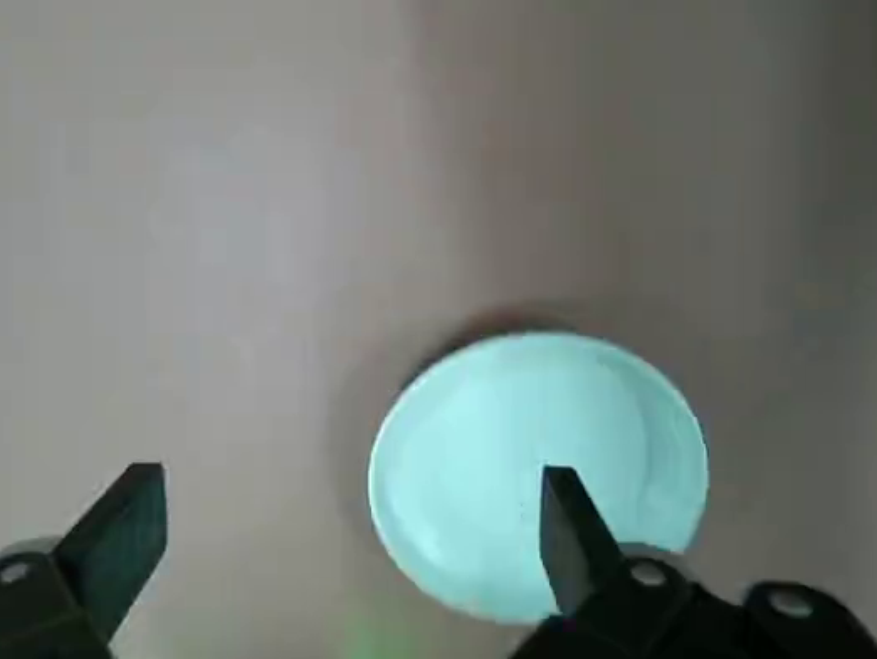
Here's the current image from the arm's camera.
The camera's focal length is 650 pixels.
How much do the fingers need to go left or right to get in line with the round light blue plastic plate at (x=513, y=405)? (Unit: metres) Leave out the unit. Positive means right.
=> 0.076
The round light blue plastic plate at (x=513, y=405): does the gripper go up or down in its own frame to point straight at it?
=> down
